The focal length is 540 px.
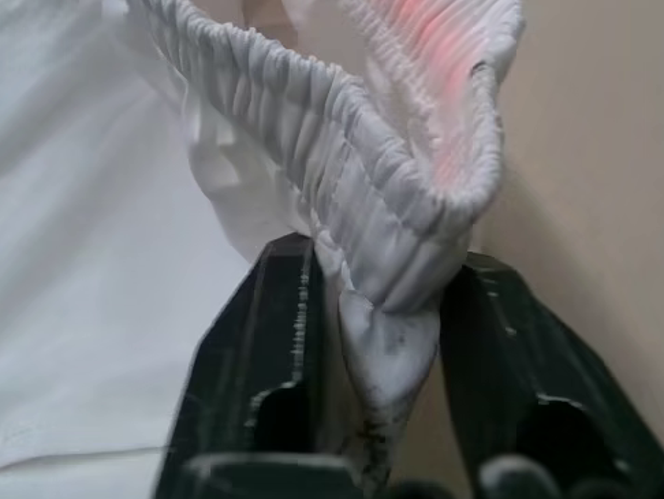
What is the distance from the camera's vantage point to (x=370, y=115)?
6.3 centimetres

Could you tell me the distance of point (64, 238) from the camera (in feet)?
0.652

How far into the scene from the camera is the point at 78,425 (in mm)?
154

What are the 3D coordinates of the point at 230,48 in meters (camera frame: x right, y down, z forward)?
(-0.014, -0.027, 0.071)

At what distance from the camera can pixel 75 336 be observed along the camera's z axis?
6.80 inches

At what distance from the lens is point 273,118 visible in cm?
7.4

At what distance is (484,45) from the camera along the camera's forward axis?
77 mm

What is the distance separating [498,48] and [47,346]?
0.163 metres

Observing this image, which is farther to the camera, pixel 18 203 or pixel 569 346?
pixel 18 203

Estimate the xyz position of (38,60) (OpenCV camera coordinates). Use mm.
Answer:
(-143, -92, 257)

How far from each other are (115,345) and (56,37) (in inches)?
7.02

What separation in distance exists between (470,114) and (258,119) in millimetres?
29

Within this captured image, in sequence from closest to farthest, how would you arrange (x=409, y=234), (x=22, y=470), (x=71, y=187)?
(x=409, y=234) → (x=22, y=470) → (x=71, y=187)

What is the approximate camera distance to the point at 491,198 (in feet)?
0.196

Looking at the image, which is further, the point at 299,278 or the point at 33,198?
the point at 33,198

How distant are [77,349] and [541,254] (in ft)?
0.469

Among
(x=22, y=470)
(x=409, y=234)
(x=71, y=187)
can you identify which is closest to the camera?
(x=409, y=234)

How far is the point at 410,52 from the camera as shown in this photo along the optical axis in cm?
9.3

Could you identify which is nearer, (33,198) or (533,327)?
(533,327)

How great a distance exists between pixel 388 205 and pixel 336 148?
11 millimetres

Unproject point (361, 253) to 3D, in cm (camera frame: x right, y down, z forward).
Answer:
(0.4, 0.0, 6.7)

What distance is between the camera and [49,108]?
0.241 m
